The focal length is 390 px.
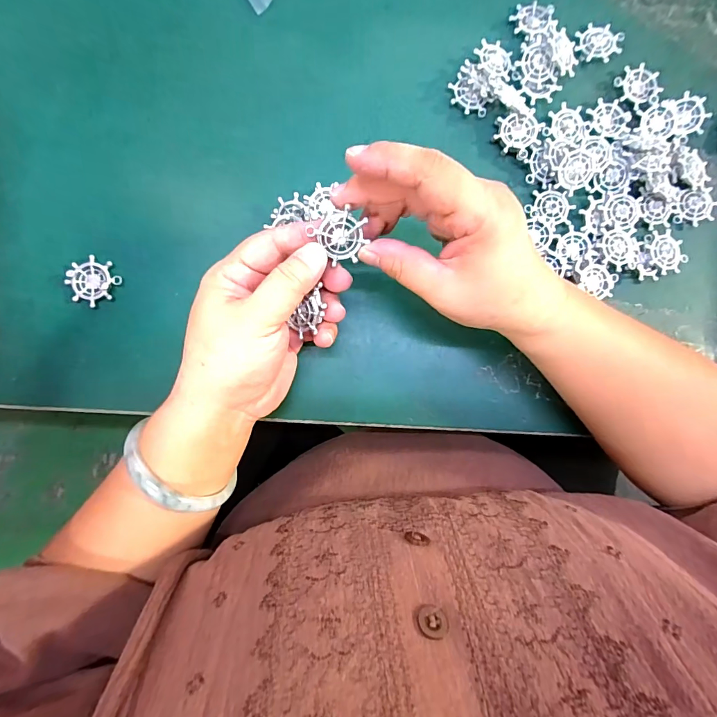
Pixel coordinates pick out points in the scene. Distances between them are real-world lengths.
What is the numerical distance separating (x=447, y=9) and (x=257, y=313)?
27.4cm

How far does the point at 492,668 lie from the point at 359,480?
6.01 inches

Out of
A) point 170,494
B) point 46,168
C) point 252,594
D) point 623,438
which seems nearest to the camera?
point 252,594

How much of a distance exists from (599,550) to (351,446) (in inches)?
7.28

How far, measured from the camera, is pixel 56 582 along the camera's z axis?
199 millimetres

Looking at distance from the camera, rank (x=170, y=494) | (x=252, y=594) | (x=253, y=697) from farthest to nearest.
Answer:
(x=170, y=494) > (x=252, y=594) > (x=253, y=697)

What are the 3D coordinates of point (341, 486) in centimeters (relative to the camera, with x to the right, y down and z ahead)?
(-1.3, 9.5, 28.8)

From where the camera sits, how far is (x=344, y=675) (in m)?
0.143

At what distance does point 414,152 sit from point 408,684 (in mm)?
215

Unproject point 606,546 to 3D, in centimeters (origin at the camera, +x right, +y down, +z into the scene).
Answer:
(12.0, 9.1, 18.8)

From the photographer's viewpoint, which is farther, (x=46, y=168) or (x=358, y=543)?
(x=46, y=168)

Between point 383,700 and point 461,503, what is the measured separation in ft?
0.327

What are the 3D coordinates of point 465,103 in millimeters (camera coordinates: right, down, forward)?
(77, -183, 279)

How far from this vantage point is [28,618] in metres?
0.189

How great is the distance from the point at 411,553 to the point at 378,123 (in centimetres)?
28.1

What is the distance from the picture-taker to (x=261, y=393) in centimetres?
21.1

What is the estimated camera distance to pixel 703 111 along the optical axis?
11.11 inches

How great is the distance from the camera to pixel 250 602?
171 millimetres

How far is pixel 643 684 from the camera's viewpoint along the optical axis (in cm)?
14.2

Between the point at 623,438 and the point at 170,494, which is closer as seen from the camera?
the point at 170,494

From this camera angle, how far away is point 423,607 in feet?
0.544

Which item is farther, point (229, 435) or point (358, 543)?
point (229, 435)

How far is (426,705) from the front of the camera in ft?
0.454
